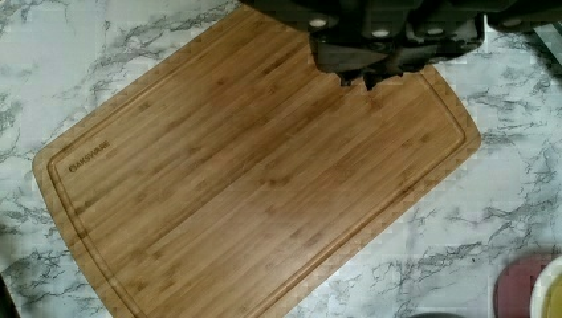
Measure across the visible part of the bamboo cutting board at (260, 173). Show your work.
Actual size ~ 29.5 cm
Opposite edges: (174, 53), (332, 272)
Size in pixels = sqrt((332 - 174)**2 + (272 - 53)**2) = 270 px
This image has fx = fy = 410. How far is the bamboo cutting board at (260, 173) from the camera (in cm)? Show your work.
Depth = focal length * actual size / size in pixels = 410 * 29.5 / 270 = 44.8 cm
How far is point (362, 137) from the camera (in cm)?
43.7
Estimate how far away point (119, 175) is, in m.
0.434
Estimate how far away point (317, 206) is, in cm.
42.2
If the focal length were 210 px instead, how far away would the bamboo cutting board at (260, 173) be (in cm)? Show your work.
Depth = focal length * actual size / size in pixels = 210 * 29.5 / 270 = 22.9 cm
